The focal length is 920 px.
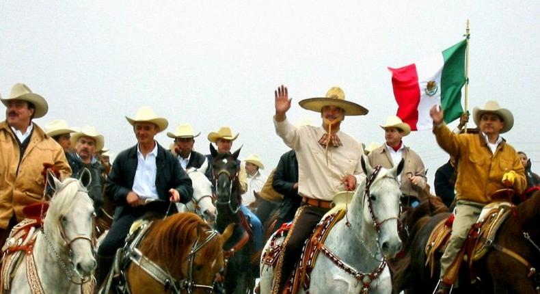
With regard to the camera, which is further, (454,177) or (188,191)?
(454,177)

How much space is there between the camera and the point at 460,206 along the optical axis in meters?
12.2

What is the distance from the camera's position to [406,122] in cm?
1556

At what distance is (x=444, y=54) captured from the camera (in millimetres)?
16234

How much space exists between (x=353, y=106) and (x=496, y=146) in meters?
1.96

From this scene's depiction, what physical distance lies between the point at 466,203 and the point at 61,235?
5.55 m

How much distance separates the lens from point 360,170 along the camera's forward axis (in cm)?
1170

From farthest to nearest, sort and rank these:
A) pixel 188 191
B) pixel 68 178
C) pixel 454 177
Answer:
pixel 454 177, pixel 188 191, pixel 68 178

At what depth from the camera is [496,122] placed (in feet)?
39.7

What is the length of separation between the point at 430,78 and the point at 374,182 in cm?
644

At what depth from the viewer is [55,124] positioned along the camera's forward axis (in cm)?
1755

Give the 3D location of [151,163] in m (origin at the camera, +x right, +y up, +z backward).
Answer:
(-1.47, -0.20, -11.37)

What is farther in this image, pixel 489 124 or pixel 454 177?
pixel 454 177

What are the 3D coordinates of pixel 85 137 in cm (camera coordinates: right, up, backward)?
(-352, 19, -1748)

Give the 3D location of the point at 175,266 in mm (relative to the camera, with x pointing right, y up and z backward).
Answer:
(-1048, -1328, -10180)

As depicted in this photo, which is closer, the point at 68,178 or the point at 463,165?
the point at 68,178

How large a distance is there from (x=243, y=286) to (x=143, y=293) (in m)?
5.37

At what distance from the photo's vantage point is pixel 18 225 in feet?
32.4

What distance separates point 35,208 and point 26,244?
0.43 metres

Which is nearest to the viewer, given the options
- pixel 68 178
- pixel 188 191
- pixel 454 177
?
pixel 68 178

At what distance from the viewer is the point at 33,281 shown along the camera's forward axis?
9328mm

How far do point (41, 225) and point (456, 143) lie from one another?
17.7 ft

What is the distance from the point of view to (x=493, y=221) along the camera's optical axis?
11.6 metres
